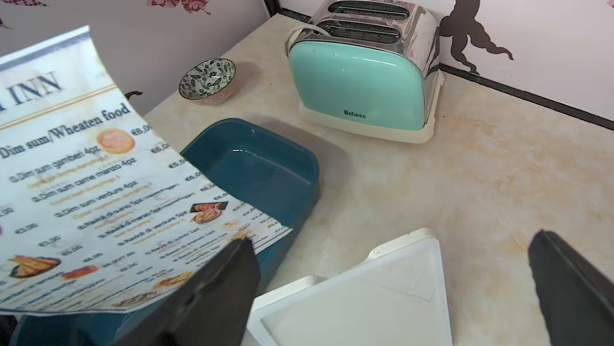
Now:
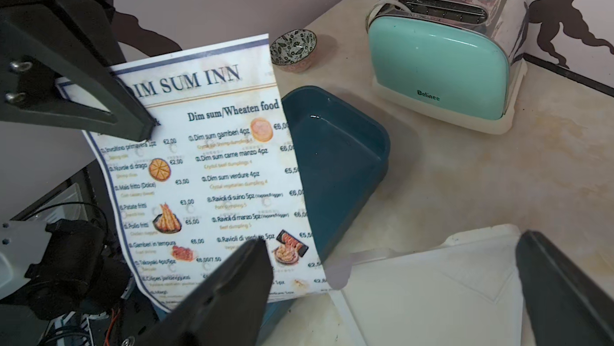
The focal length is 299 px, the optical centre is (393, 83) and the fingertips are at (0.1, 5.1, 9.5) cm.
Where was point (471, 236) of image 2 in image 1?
[392, 246]
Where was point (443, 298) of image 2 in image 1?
[374, 311]
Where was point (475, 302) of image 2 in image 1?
[410, 306]
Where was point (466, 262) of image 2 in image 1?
[403, 270]
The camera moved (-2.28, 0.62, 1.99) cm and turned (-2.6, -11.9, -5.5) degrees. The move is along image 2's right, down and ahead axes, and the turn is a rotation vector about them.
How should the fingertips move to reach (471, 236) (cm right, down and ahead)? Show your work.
In image 1: (392, 246)
Lens distortion: small
Corrected for the turn = (392, 246) rotated by (2.6, 11.9, 5.5) degrees = (439, 233)
Parallax in x = 439 - 471 = -32 px
Pixels from centre = 439 - 393 = 46 px
Depth = (focal length * move right - pixels from centre * move ahead) / parallax = (299 * (-2.28) - 46 * 1.99) / (-32) = (-681.72 - 91.54) / (-32) = -773.26 / (-32) = 24.2 cm
Right of the camera ~ 6.3 cm
Down from the camera ~ 11.6 cm
Offset = (right, down, depth) - fingertips = (6.3, 11.6, 24.2) - (0.1, 5.1, 9.5) = (6.2, 6.5, 14.7) cm
If I closed now, would that point be between the fingertips? no
